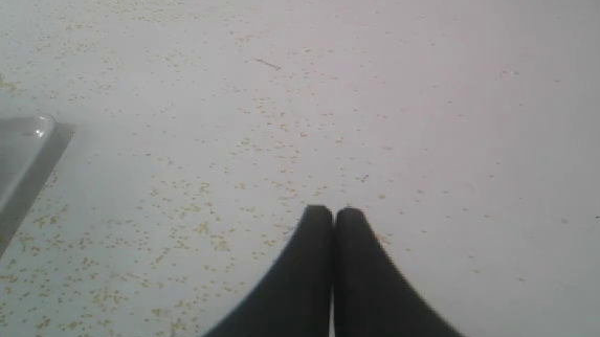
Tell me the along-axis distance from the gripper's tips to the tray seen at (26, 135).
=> The tray seen at (26, 135) is 28.6 cm ahead.
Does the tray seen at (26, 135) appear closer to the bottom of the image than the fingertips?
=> No.
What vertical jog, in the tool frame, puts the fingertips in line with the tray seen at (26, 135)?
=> The gripper should go 9.4 cm down.
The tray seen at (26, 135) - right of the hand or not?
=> no
